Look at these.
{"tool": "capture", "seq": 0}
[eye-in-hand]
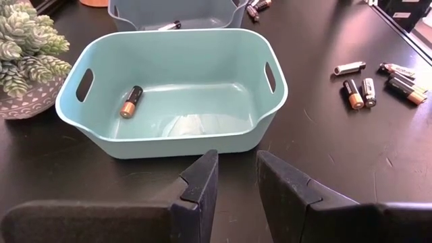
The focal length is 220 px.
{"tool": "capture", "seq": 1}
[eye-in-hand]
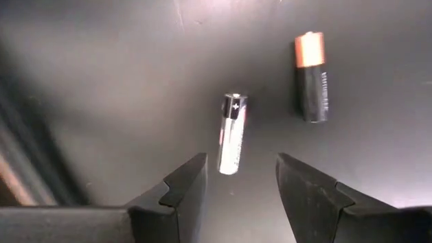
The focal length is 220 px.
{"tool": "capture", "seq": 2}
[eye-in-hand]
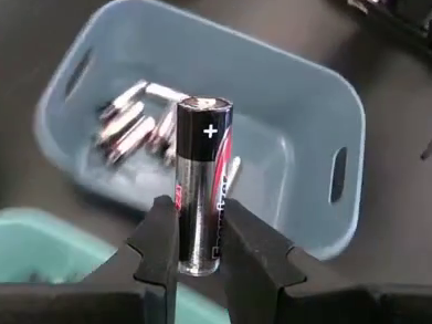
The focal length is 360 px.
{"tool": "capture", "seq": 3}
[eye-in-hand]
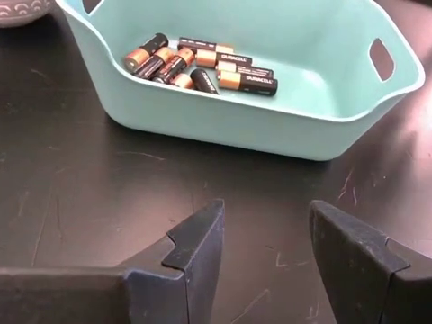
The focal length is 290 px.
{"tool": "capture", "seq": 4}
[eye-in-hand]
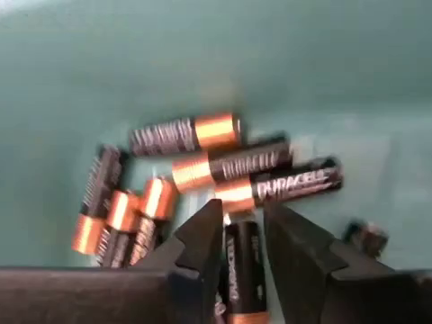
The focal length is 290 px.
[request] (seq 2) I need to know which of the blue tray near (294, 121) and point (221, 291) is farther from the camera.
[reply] The blue tray near (294, 121)
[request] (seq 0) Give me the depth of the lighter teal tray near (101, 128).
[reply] 0.242m
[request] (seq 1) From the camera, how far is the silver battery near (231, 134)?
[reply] 0.160m
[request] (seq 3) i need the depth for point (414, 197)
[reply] 0.212m
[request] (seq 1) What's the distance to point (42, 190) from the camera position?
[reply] 0.178m
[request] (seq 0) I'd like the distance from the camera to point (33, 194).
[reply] 0.214m
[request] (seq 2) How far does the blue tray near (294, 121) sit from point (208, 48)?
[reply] 0.098m
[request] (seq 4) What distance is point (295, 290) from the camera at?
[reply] 0.074m
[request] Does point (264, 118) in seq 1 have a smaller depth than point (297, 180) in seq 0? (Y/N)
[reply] N
